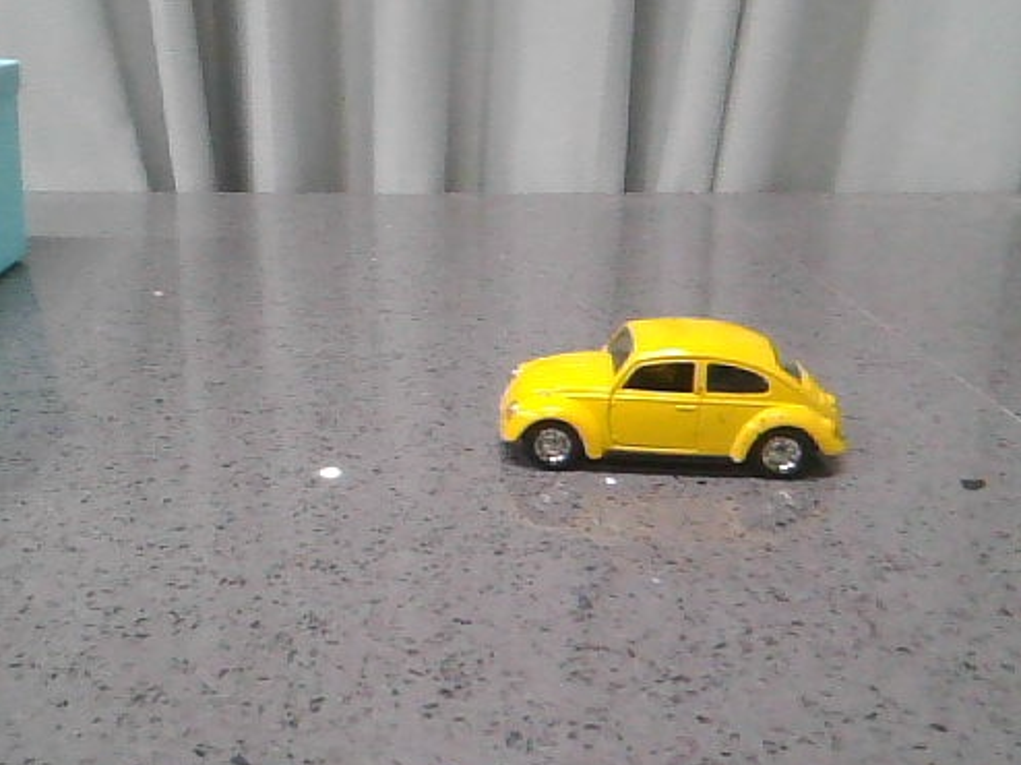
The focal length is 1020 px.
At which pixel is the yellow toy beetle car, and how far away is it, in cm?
(720, 389), 30.3 cm
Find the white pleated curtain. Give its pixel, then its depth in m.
(141, 77), 0.791 m
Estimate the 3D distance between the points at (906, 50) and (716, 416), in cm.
61.7
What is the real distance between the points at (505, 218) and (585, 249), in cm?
7.0
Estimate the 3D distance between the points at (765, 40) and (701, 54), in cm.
4.6
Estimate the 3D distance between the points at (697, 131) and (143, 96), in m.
0.424
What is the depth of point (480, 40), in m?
0.789
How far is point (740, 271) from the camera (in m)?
0.774
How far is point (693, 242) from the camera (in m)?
0.762
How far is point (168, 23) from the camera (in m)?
0.715
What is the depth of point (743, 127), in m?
0.738
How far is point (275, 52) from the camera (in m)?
0.731
